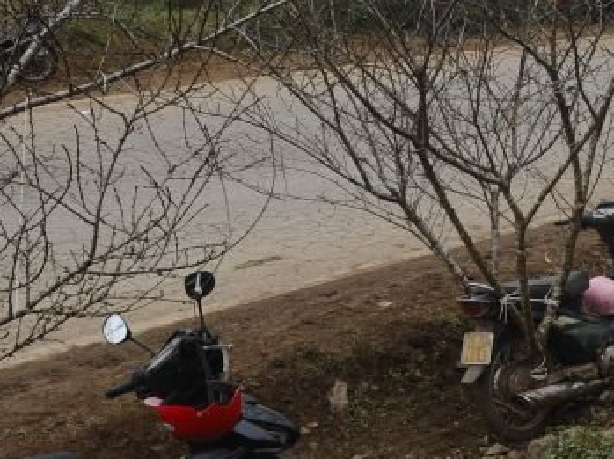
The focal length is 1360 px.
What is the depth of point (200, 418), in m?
3.994
